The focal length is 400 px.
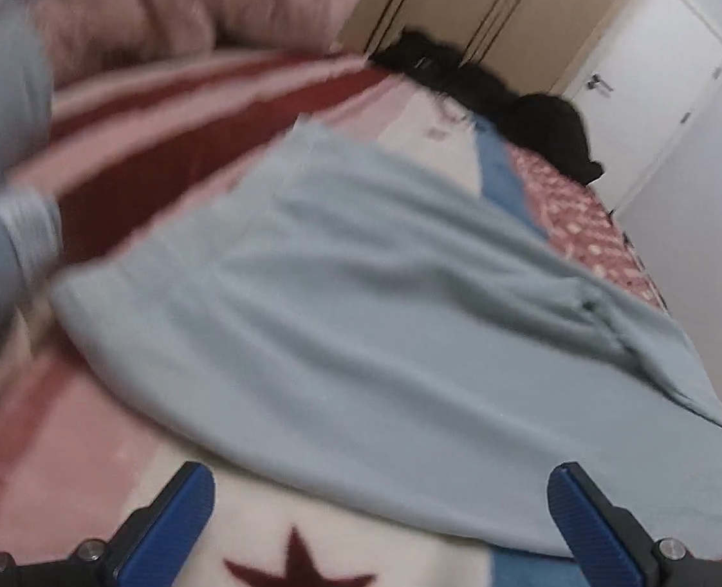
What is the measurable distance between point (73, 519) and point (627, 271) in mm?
673

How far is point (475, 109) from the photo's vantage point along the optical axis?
2.957ft

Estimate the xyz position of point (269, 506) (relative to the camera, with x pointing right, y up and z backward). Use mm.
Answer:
(-34, -74, -122)

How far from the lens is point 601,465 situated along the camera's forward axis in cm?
19.3

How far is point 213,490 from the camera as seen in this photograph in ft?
0.350

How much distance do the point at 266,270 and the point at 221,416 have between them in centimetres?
8.9

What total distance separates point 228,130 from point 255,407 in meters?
0.285

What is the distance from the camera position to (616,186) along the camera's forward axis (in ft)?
7.772

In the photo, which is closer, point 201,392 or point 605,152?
point 201,392

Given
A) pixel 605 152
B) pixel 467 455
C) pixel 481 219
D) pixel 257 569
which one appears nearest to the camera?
pixel 257 569

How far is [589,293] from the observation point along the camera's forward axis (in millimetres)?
267

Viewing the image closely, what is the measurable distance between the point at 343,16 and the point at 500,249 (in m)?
0.750

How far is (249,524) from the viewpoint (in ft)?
0.375

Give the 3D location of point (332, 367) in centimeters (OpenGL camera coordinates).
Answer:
(-1.3, -3.4, -18.0)

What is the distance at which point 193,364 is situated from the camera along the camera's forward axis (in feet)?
0.497

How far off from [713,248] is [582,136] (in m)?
1.531

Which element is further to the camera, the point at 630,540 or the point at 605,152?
the point at 605,152

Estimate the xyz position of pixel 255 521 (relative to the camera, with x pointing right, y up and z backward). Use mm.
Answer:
(-38, -77, -116)

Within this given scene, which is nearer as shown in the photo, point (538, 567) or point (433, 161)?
point (538, 567)

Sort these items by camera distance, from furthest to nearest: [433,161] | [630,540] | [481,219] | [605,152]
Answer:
[605,152] → [433,161] → [481,219] → [630,540]

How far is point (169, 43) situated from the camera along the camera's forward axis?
1.481 ft

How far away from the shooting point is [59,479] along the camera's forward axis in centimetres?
9.5

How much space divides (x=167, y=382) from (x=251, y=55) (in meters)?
0.707
